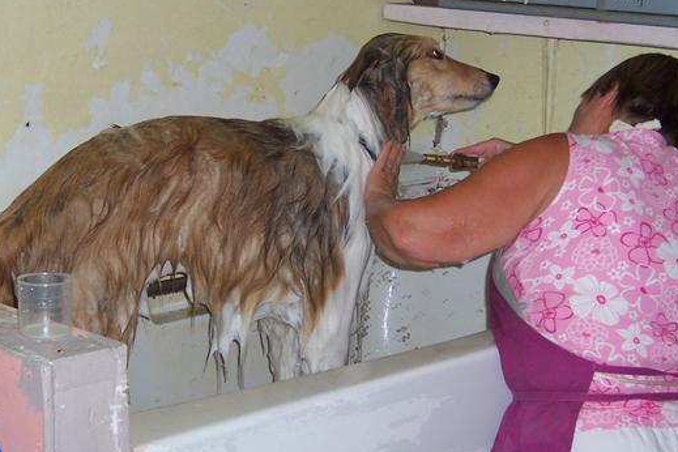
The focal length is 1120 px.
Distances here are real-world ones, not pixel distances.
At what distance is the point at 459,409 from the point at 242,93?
52.5 inches

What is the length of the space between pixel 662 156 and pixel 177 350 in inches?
54.6

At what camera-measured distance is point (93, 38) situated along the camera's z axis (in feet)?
8.74

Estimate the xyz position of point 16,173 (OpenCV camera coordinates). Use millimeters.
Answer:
(-748, -123, 2609)

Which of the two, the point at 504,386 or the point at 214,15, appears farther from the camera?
the point at 214,15

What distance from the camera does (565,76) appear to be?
9.67ft

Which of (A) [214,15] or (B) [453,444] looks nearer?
(B) [453,444]

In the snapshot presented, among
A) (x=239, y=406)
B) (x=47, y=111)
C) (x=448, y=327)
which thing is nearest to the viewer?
(x=239, y=406)

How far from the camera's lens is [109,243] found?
223 cm

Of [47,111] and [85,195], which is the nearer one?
[85,195]

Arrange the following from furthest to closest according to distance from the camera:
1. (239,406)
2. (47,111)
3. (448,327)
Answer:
(448,327)
(47,111)
(239,406)

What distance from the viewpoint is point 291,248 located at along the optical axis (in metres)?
2.47

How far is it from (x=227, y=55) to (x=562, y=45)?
34.5 inches

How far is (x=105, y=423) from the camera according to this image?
149 centimetres

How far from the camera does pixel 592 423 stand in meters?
1.80

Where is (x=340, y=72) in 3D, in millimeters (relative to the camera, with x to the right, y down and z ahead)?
(4, -440, 3211)

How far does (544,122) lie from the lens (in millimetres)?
3019

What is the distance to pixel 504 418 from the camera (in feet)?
6.45

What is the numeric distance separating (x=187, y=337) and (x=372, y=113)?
735 millimetres

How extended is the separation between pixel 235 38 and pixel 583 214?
143 cm

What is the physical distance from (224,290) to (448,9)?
113cm

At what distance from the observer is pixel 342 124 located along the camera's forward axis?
258cm

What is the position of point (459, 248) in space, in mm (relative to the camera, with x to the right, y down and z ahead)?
(194, 37, 1802)
